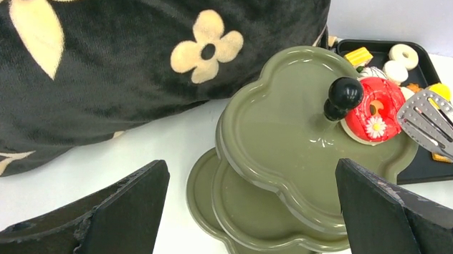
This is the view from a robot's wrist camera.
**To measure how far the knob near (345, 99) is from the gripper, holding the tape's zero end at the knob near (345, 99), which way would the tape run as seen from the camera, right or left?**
left

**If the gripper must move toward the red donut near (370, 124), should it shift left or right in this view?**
right

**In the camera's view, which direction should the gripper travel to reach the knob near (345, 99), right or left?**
right

